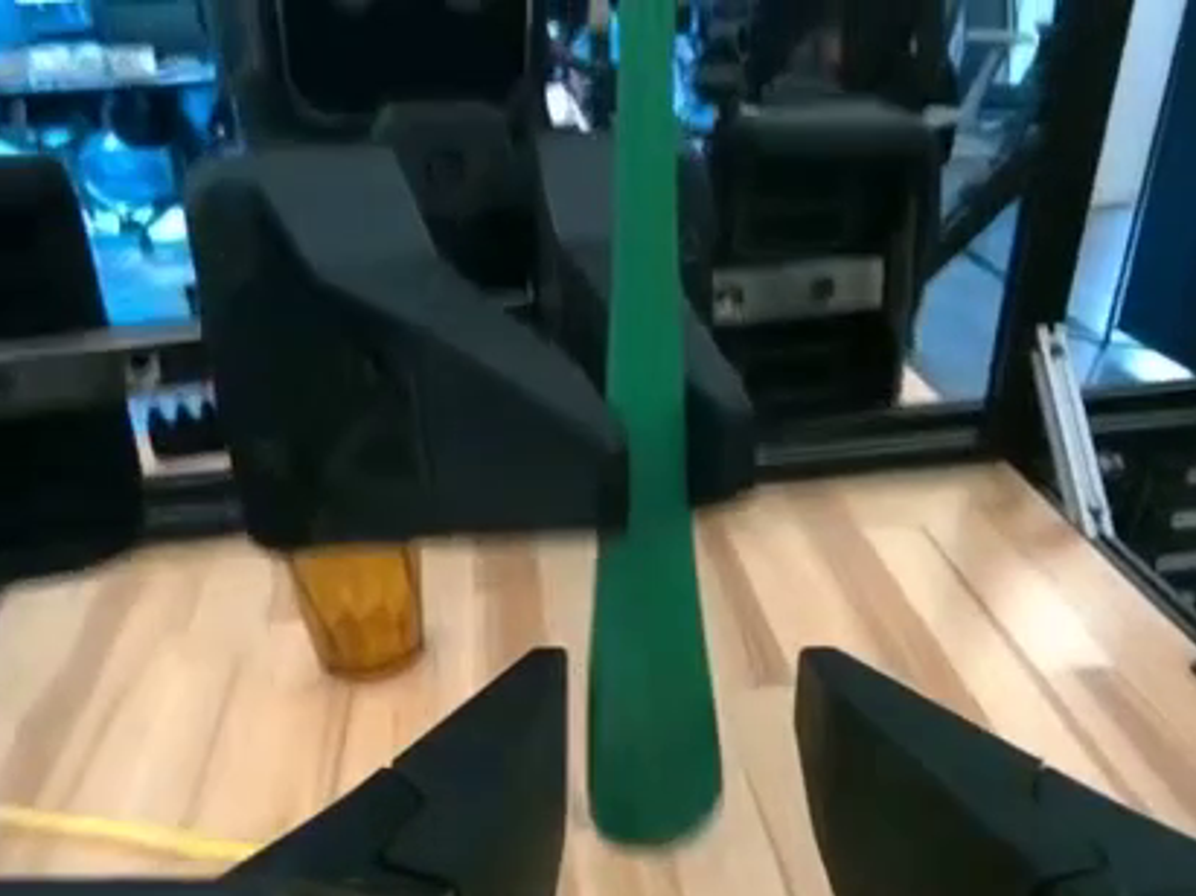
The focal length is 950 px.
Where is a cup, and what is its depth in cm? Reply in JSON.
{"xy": [353, 580], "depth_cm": 49.8}
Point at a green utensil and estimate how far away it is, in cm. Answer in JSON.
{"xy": [650, 685], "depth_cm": 10.4}
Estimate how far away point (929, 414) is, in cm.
74.9
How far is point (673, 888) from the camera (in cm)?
41.0
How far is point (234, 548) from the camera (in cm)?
65.6
